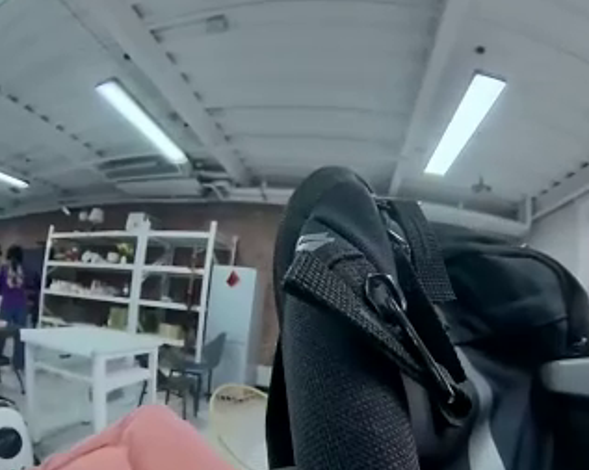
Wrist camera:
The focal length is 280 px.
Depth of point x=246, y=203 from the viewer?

4.11 m.

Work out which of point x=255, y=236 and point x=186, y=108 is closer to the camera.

Point x=186, y=108.

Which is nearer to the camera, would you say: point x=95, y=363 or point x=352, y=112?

Point x=95, y=363.

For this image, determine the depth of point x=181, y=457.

0.37 m.

